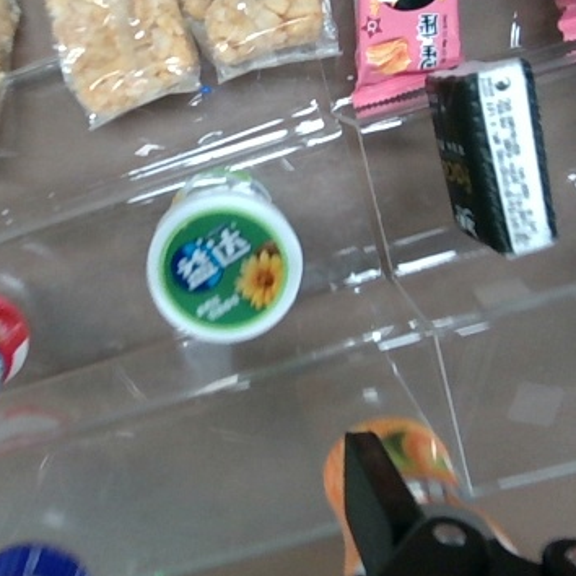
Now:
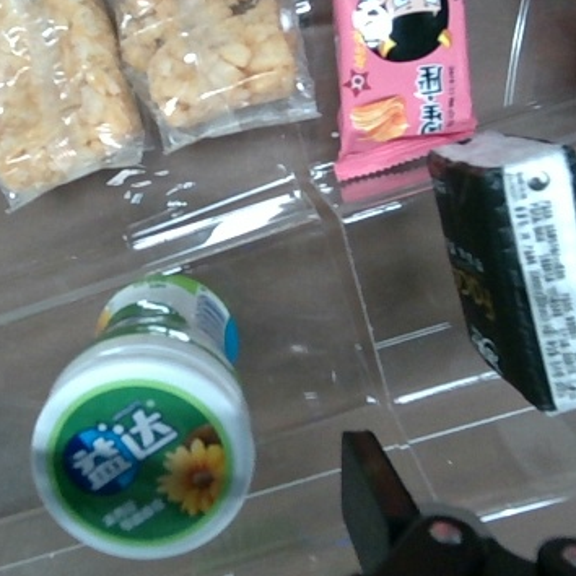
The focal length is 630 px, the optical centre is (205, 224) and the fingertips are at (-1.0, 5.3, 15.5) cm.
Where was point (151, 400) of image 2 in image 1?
[234, 222]
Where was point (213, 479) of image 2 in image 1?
[274, 280]
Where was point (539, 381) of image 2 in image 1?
[502, 232]
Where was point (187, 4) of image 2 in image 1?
out of view
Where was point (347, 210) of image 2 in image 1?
[363, 123]
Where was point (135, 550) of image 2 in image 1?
[217, 333]
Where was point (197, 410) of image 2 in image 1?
[264, 230]
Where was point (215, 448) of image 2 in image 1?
[276, 257]
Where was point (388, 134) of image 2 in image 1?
[394, 68]
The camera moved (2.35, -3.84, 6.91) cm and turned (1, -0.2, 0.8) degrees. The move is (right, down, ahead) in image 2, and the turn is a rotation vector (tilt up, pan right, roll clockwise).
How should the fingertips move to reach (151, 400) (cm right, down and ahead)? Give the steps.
In image 1: (234, 222)
Lens distortion: small
Without the rotation = (234, 222) rotated by (-1, 0.2, -0.8) degrees = (236, 233)
Disparity in y = 233 - 400 = -167 px
Pixels from centre = 233 - 224 = 9 px
Depth = (focal length * move down - pixels from centre * move ahead) / disparity = (630 * (-3.84) - 9 * 6.91) / (-167) = (-2419.2 - 62.19) / (-167) = -2481.39 / (-167) = 14.9 cm
Right of the camera = (x - centre x) * depth / focal length = (151 - 205) * 14.9 / 630 = -1.3 cm
Down from the camera = (y - centre y) * depth / focal length = (400 - 224) * 14.9 / 630 = 4.2 cm
From the fingertips = (right, down, depth) - fingertips = (-1.3, 4.2, 14.9) - (-1.0, 5.3, 15.5) = (-0.3, -1.1, -0.6) cm
Would the fingertips close on that exact spot? maybe
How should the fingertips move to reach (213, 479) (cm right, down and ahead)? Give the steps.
In image 1: (274, 280)
Lens distortion: small
Without the rotation = (274, 280) rotated by (-1, 0.2, -0.8) degrees = (277, 290)
Disparity in y = 290 - 479 = -189 px
Pixels from centre = 290 - 224 = 66 px
Depth = (focal length * move down - pixels from centre * move ahead) / disparity = (630 * (-3.84) - 66 * 6.91) / (-189) = (-2419.2 - 456.06) / (-189) = -2875.26 / (-189) = 15.2 cm
Right of the camera = (x - centre x) * depth / focal length = (213 - 205) * 15.2 / 630 = 0.2 cm
Down from the camera = (y - centre y) * depth / focal length = (479 - 224) * 15.2 / 630 = 6.2 cm
From the fingertips = (right, down, depth) - fingertips = (0.2, 6.2, 15.2) - (-1.0, 5.3, 15.5) = (1.2, 0.9, -0.3) cm
Would the fingertips close on that exact spot? yes
